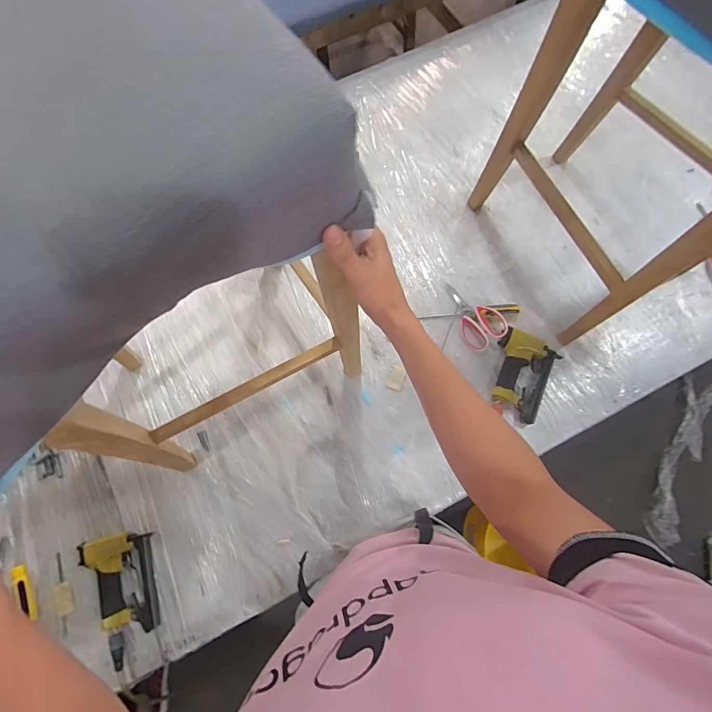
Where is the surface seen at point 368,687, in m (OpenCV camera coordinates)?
(0.008, 0.208, 0.249)

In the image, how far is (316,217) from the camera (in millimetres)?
327

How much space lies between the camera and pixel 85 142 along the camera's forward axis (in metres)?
0.26

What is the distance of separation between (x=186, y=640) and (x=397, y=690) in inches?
29.20

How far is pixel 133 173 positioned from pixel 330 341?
0.46 m

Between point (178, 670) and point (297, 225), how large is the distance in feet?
5.04

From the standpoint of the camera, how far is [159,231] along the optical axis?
0.27m

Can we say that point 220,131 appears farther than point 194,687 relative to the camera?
No

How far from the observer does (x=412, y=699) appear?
0.23 metres

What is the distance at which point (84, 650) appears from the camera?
0.78 metres

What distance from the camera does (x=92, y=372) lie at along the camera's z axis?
32.3 centimetres

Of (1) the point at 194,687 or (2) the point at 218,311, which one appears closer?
(2) the point at 218,311

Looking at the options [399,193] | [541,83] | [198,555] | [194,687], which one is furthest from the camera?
[194,687]

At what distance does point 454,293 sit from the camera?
38.57 inches

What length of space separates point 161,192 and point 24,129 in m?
0.10

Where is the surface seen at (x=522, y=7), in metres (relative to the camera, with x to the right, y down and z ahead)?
(0.534, -1.121, 1.272)

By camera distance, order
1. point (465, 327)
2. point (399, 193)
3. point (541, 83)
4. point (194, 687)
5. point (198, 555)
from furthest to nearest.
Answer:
1. point (194, 687)
2. point (399, 193)
3. point (465, 327)
4. point (198, 555)
5. point (541, 83)

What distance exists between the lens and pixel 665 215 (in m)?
1.01

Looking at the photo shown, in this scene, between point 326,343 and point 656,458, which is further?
point 656,458

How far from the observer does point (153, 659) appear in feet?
2.51

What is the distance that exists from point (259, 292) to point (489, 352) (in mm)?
574

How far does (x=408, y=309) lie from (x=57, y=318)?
0.998ft

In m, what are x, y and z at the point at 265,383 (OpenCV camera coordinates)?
(-0.158, 0.048, 0.693)
